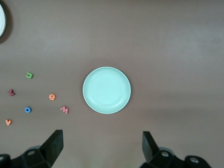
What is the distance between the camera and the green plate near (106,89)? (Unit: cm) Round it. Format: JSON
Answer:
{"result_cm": 58}
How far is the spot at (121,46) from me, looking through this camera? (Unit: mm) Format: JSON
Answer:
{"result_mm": 553}
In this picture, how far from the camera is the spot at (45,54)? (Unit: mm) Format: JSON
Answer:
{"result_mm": 567}
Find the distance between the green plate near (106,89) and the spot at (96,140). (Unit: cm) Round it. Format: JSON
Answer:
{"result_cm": 25}
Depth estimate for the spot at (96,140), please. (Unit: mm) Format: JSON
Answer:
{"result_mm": 628}
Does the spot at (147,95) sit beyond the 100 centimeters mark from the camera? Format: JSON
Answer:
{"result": false}
